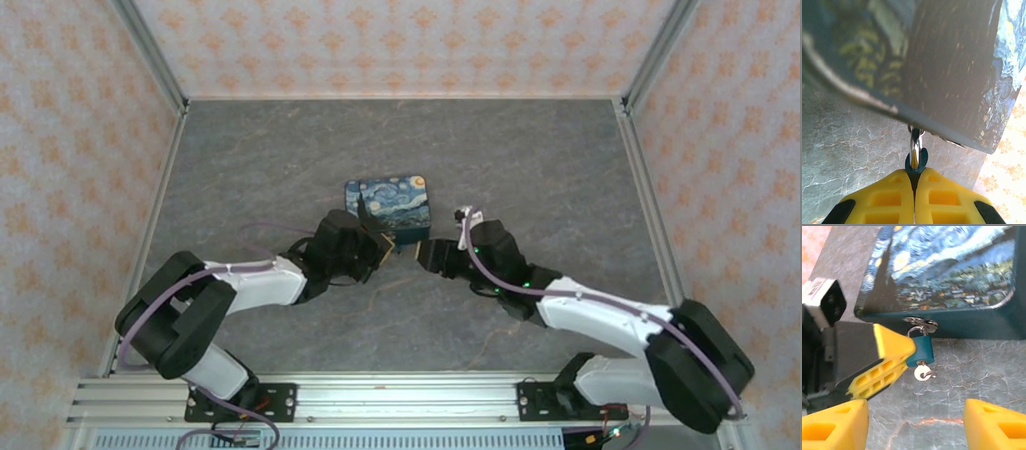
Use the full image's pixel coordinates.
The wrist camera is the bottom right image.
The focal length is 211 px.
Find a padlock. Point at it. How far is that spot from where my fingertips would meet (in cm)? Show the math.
Where the fingertips would meet: at (916, 409), depth ≈ 9.3 cm
Padlock: at (921, 349), depth ≈ 18.7 cm
Ahead = object depth - fingertip depth = 18.7 - 9.3 = 9.4 cm
Right of the fingertips ≈ 0.5 cm
Down from the fingertips ≈ -1.8 cm
Distance = sqrt(ahead^2 + right^2 + down^2) = sqrt(9.4^2 + 0.5^2 + (-1.8)^2) = 9.6 cm
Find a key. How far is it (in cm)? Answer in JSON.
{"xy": [924, 373], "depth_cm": 18.2}
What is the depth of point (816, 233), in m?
0.68
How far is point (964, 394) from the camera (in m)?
0.20
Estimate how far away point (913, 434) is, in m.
0.22
